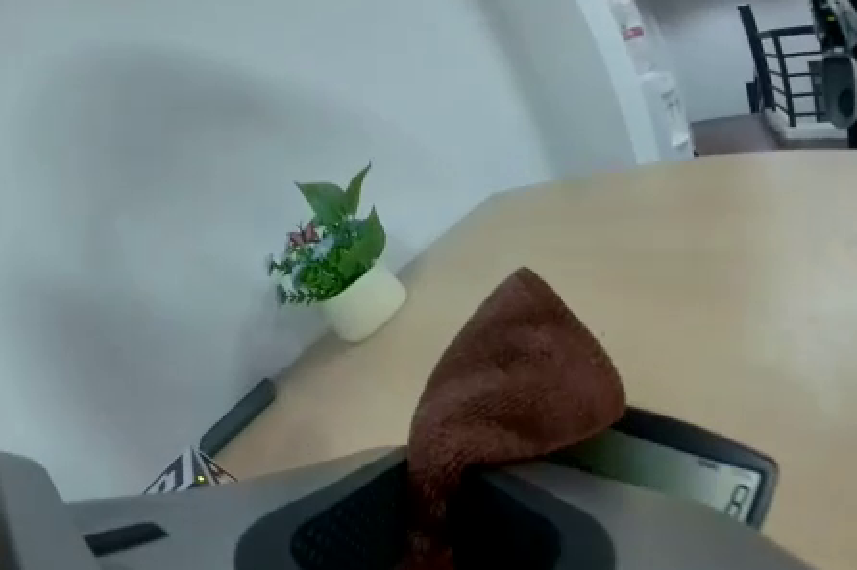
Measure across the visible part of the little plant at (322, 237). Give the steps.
True size ~ 16.0 cm
Endpoints: (309, 182), (337, 294)
Size in the image = sqrt((337 - 309)**2 + (294 - 182)**2) = 115 px
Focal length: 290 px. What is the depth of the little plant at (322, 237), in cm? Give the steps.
Depth = focal length * true size / size in the image = 290 * 16.0 / 115 = 40.3 cm
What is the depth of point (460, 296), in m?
0.390
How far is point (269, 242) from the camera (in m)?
0.449
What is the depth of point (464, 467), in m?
0.082
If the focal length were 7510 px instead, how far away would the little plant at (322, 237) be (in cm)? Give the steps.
Depth = focal length * true size / size in the image = 7510 * 16.0 / 115 = 1044.9 cm
